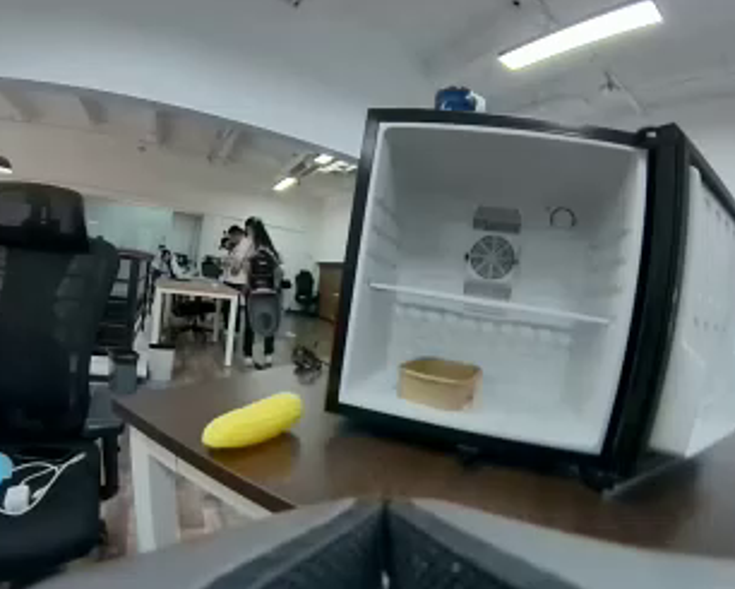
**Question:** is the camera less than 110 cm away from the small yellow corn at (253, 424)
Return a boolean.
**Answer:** true

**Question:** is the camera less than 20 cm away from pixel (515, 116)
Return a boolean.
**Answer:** false

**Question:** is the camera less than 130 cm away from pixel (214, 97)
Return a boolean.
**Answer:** false

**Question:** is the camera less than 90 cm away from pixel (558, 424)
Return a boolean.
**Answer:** true

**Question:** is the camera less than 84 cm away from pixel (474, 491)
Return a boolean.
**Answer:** true

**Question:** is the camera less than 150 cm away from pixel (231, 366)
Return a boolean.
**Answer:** false

